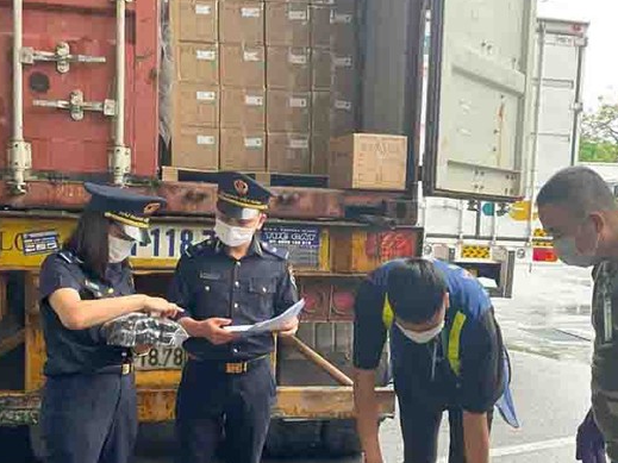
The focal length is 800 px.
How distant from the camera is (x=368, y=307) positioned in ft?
9.07

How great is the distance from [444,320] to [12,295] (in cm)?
211

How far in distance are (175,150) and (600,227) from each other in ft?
8.78

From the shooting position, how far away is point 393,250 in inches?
157

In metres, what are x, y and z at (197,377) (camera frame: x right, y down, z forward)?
(-0.45, 0.59, 3.21)

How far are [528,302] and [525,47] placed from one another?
1010 cm

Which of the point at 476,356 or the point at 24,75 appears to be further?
the point at 24,75

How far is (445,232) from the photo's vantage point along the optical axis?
28.6ft

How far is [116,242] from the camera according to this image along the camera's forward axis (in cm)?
276

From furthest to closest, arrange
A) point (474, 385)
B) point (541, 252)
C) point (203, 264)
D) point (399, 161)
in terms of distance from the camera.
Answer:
point (541, 252)
point (399, 161)
point (203, 264)
point (474, 385)

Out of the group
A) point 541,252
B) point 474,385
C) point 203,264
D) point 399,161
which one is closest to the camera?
point 474,385

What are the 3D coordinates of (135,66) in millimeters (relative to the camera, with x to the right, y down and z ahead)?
(-783, -744, 3683)

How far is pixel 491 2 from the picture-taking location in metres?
4.38

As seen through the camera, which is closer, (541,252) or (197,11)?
(197,11)

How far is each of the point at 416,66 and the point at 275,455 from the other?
7.79 feet

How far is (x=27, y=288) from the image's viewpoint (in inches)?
144

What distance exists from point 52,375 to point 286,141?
85.6 inches

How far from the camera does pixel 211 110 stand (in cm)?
438

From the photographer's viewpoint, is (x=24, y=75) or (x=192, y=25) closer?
(x=24, y=75)

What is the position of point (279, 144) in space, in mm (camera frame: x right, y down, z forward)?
(-163, -479, 4472)

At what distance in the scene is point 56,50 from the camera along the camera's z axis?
140 inches

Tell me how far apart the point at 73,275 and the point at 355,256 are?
1645mm

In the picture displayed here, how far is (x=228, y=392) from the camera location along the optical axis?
318cm
